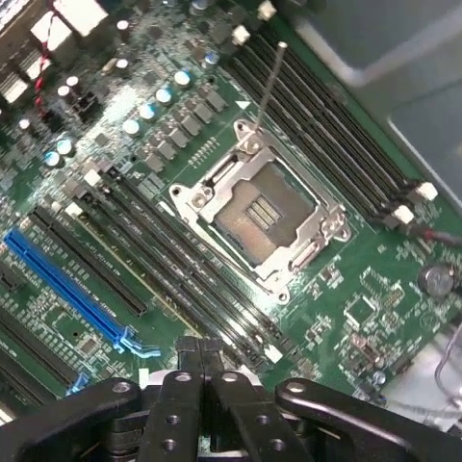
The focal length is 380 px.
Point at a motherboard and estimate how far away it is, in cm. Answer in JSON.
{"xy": [141, 212], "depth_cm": 23.1}
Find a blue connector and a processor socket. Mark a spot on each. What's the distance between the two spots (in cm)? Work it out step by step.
Blue connector: pixel (117, 334), depth ≈ 22.5 cm
Processor socket: pixel (259, 207), depth ≈ 23.5 cm
Offset across the image ≈ 11.5 cm
Depth offset = 23.5 − 22.5 = 1.0 cm
Straight-line distance = √(offset across the image² + depth offset²) = √(11.5² + 1.0²) = 11.5 cm
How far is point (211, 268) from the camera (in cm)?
23.2
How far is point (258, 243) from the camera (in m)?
0.235
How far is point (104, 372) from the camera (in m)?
0.238
